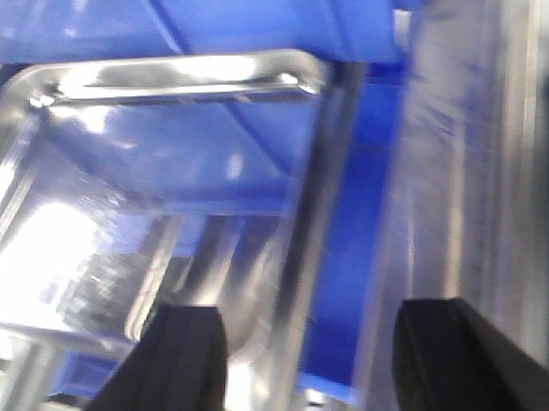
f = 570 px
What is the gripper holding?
Nothing appears to be held between the gripper's fingers.
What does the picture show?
A blurry close-up shows shiny, silvery metal objects with rounded rims on a blue surface, with two dark gripper fingers at the bottom edge.
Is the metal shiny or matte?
The metal is shiny, with bright highlights and blue reflections.
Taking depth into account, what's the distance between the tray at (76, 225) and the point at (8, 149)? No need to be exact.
Around 0.09 m
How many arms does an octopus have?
An octopus has eight arms.
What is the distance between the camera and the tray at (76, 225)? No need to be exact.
Around 0.37 m
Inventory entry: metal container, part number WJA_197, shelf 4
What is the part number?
The part number is WJA_197.
